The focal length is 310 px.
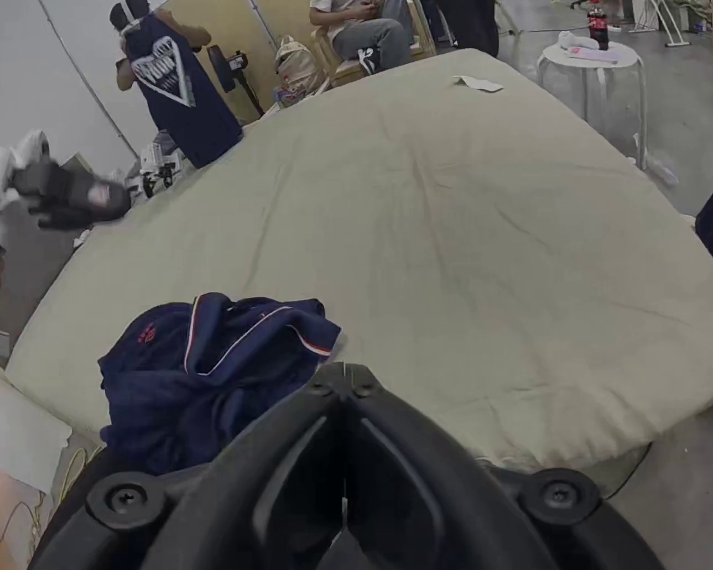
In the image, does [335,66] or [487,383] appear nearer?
[487,383]

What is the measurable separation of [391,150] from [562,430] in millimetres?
508

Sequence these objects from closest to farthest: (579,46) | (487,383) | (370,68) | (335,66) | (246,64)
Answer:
(487,383)
(579,46)
(370,68)
(335,66)
(246,64)

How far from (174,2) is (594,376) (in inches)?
103.49

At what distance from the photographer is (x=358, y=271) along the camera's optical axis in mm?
382

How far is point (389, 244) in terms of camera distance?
392 mm

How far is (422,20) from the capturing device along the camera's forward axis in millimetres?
1087

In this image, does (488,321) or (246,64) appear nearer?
(488,321)

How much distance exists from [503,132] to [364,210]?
28.1 centimetres

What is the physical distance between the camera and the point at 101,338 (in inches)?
20.66

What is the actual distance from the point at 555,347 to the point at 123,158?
2291 mm

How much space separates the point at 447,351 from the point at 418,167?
1.037ft

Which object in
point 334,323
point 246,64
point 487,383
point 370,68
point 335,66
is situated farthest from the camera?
point 246,64

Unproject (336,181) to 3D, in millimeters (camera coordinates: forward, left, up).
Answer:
(540, 35, 184)

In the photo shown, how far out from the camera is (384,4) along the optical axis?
1094 mm

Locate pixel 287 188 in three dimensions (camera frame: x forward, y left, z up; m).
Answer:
(0.594, 0.138, 0.191)

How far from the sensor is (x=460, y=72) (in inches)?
27.64

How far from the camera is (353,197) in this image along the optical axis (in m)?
0.485

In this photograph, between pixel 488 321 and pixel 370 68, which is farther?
pixel 370 68

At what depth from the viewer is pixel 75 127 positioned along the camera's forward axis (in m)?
1.188

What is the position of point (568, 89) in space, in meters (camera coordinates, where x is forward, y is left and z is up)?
(0.653, -0.629, 0.530)

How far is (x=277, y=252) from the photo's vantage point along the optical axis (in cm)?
46.8

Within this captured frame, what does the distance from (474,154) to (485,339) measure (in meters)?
0.315
